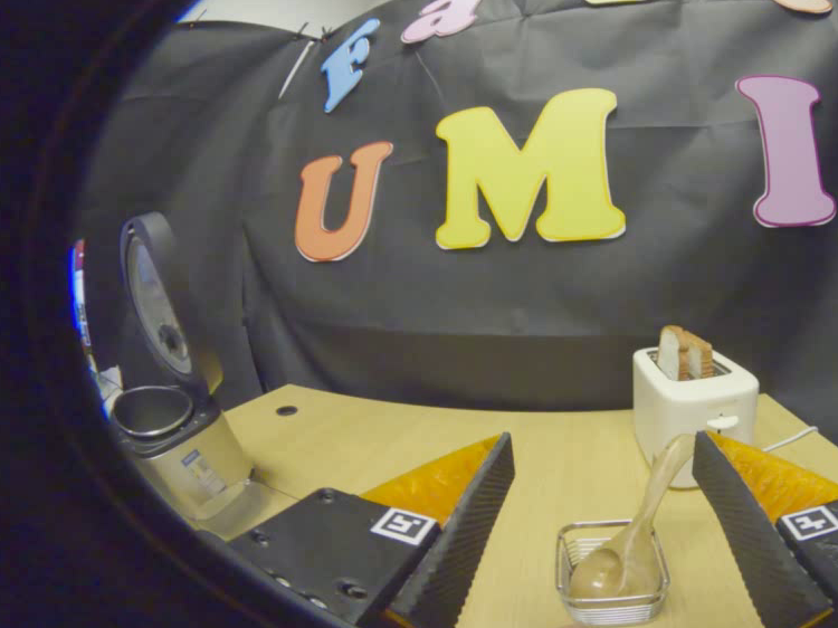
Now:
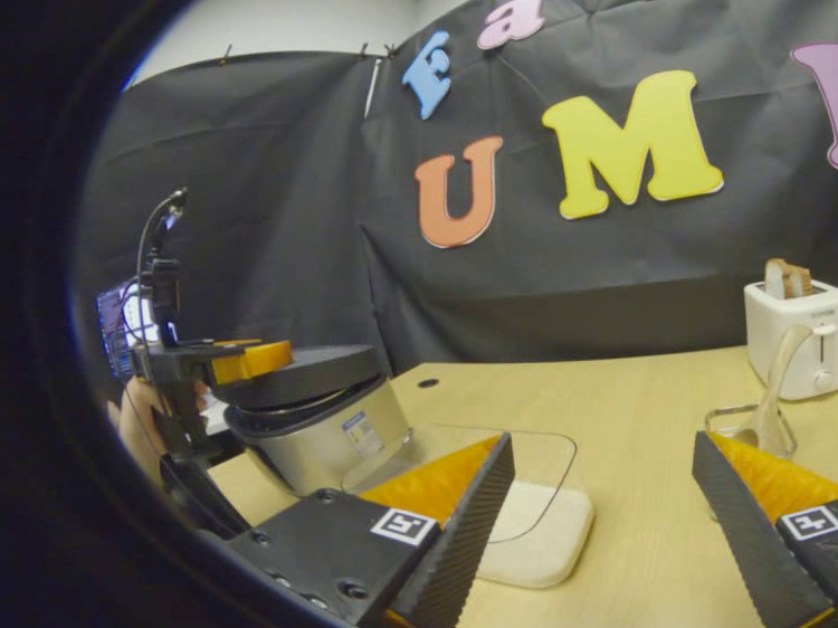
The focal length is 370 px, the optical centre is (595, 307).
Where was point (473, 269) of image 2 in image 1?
[339, 291]
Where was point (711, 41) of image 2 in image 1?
[646, 61]
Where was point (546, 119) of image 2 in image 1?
[441, 128]
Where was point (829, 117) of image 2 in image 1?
[764, 163]
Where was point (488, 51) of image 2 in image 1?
[409, 46]
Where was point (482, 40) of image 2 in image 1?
[407, 33]
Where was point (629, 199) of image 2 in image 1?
[514, 235]
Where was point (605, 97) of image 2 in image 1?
[509, 111]
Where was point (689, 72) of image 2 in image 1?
[611, 92]
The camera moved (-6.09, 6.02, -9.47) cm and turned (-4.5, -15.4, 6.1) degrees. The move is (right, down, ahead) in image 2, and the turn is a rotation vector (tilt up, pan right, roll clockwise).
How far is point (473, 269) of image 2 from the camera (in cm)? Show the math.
Match in image 1: (339, 291)
Lens distortion: too large to triangulate
Depth ≈ 83.6 cm
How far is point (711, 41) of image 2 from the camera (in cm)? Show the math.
Match in image 1: (646, 61)
Lens distortion: too large to triangulate
Depth ≈ 56.8 cm
